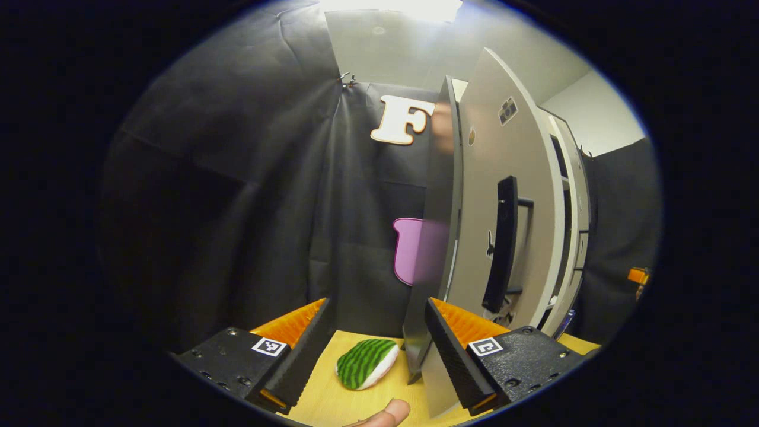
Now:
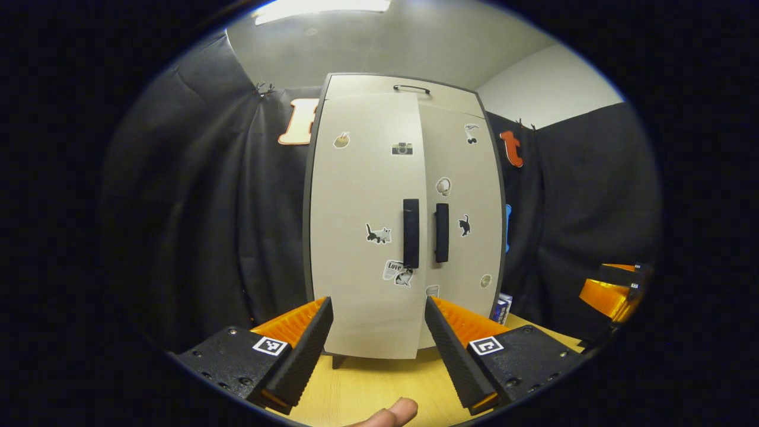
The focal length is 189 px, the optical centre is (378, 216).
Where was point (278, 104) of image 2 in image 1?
[366, 97]
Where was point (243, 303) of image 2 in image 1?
hidden
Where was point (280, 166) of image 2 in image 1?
[367, 164]
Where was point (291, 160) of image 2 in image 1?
[384, 159]
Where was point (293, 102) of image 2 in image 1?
[383, 98]
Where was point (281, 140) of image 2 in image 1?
[373, 135]
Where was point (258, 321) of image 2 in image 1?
hidden
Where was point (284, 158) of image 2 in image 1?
[374, 154]
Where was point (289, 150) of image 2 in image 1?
[381, 147]
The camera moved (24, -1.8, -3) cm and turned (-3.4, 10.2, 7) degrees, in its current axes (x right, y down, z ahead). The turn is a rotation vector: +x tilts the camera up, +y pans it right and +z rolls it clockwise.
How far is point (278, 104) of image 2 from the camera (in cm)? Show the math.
In image 1: (366, 97)
Lens distortion: too large to triangulate
Depth by eye ≈ 70.8 cm
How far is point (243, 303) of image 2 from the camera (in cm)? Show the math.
In image 1: hidden, so can't triangulate
Depth by eye ≈ 55.5 cm
